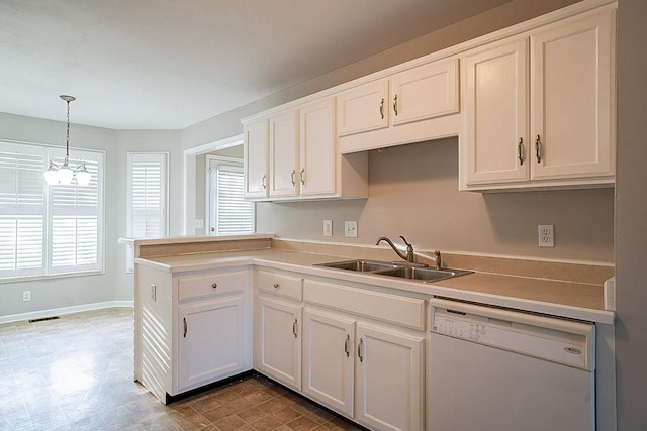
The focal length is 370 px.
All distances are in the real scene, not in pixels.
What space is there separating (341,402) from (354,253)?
42.7 inches

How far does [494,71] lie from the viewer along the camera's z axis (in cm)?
182

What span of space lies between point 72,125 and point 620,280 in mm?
5813

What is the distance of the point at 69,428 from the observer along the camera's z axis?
218cm

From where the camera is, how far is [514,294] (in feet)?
5.10

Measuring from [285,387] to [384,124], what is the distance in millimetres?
1936

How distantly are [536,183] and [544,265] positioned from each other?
0.50m

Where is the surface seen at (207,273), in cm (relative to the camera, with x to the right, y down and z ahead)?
(-80, 40, 258)

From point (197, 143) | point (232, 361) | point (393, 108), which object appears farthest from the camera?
point (197, 143)

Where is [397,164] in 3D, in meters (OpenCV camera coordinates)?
(0.53, -0.36, 2.63)

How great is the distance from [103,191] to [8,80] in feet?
6.48

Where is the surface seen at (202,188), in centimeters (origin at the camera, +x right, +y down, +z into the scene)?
(-169, -38, 521)

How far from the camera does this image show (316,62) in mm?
2984

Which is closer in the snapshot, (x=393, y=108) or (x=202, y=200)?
(x=393, y=108)

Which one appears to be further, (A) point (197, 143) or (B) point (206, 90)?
(A) point (197, 143)

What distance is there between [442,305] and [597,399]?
621 mm

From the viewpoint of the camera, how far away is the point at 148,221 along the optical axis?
17.3 ft

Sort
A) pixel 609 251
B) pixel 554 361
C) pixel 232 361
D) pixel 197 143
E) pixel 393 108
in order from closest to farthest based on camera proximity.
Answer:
1. pixel 554 361
2. pixel 609 251
3. pixel 393 108
4. pixel 232 361
5. pixel 197 143

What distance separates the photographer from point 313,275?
235cm

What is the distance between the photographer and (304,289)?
241 centimetres

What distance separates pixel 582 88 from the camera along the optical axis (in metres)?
1.56

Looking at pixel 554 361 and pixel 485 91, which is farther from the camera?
pixel 485 91

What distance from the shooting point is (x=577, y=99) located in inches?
62.0
